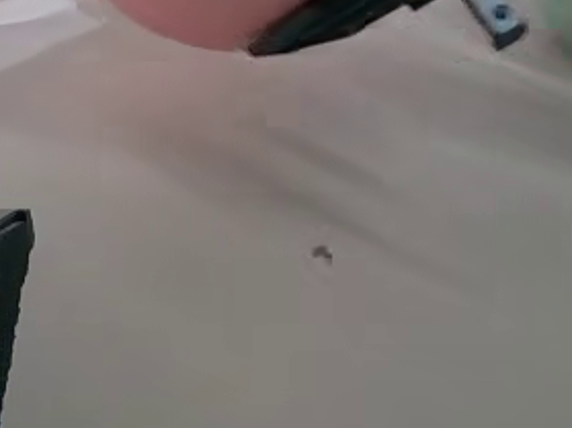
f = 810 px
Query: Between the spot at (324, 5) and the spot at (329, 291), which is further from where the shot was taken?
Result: spot at (324, 5)
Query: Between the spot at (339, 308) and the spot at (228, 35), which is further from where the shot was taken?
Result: spot at (228, 35)
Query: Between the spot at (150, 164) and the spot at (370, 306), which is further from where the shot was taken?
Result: spot at (150, 164)
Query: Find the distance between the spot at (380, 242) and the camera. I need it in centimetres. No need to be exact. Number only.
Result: 31
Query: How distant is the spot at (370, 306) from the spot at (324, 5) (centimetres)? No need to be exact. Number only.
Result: 13
